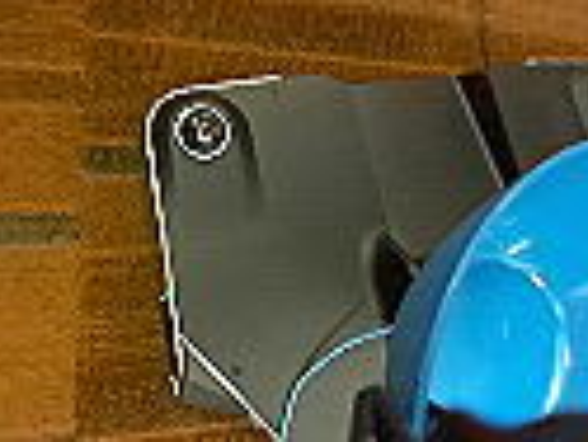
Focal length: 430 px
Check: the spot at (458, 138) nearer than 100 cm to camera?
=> yes
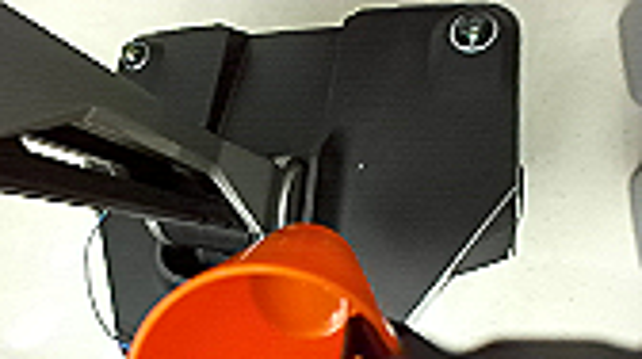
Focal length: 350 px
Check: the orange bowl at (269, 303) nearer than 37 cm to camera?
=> yes
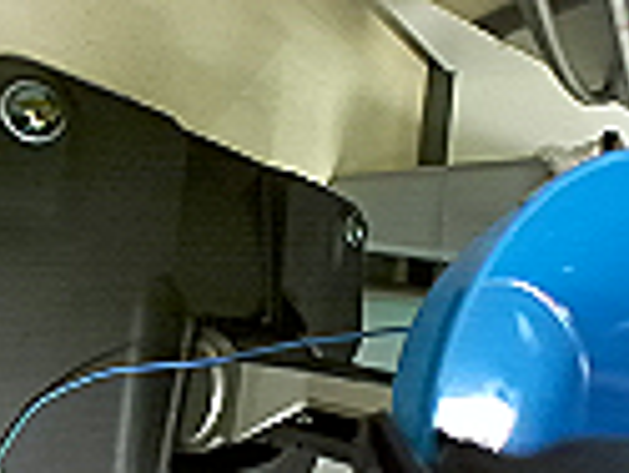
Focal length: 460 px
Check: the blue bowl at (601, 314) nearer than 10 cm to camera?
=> no
